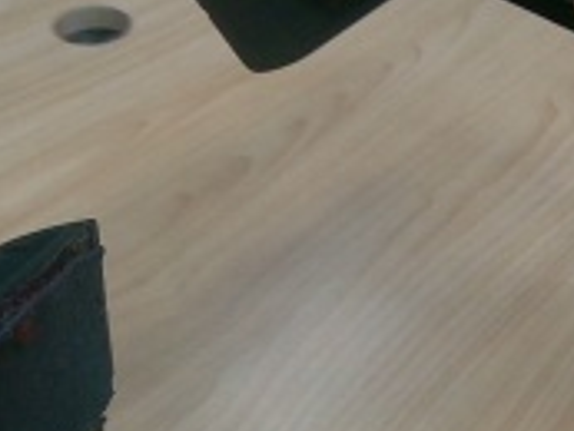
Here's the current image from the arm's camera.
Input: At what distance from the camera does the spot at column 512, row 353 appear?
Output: It's 321 millimeters away.
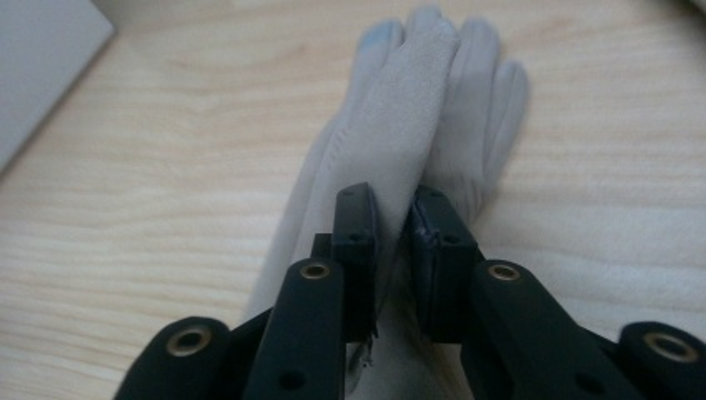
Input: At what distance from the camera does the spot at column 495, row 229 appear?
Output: It's 119 millimeters away.
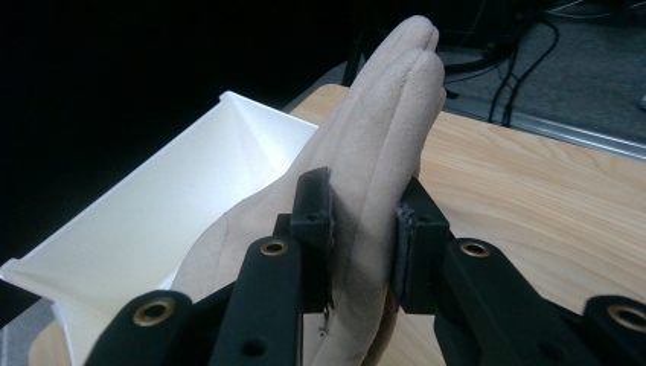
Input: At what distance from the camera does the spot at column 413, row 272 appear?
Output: It's 77 millimeters away.
